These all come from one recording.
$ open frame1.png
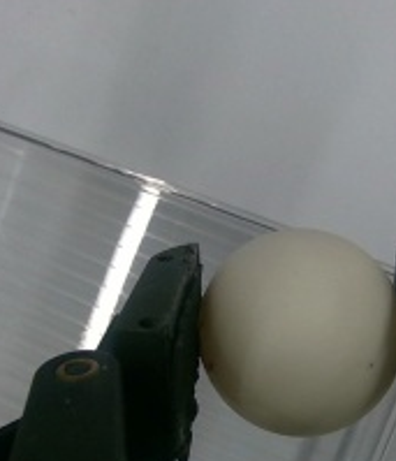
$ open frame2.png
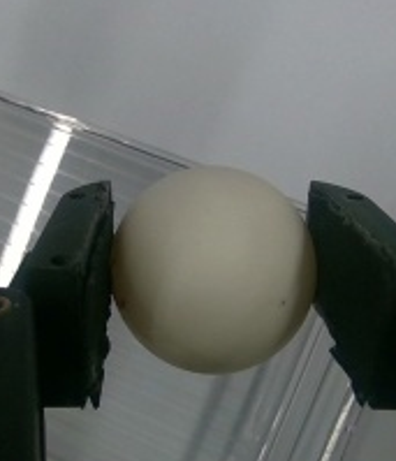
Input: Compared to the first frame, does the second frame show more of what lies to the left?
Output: no
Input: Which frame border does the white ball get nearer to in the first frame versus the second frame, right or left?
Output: right
